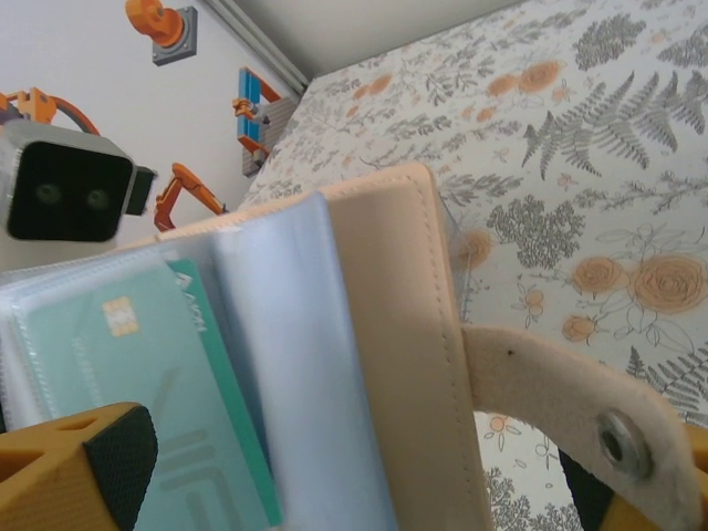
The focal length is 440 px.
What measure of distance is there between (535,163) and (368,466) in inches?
12.90

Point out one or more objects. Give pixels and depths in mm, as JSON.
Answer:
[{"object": "card holder", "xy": [398, 332], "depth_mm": 120}, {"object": "snap strap", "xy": [575, 398], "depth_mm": 77}, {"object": "teal credit card", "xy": [144, 365], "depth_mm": 128}]

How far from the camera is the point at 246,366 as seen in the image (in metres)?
0.128

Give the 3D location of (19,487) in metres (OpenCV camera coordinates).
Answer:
(-0.047, 0.031, 0.060)

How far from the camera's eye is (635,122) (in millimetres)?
326

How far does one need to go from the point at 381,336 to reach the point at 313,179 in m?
0.522

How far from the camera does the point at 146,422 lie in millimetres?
92

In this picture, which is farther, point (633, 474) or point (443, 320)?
point (443, 320)

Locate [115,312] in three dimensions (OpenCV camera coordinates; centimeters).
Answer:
(-7.1, 1.4, 12.9)

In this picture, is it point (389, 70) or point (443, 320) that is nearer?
point (443, 320)

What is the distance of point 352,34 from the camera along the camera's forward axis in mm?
757

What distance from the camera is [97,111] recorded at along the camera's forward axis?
0.673 meters

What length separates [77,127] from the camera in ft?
2.159

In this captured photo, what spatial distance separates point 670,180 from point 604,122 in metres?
0.082

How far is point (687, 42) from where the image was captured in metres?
0.331

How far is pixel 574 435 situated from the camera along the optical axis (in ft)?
0.258

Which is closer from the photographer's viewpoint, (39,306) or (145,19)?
(39,306)

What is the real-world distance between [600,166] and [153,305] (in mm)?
328
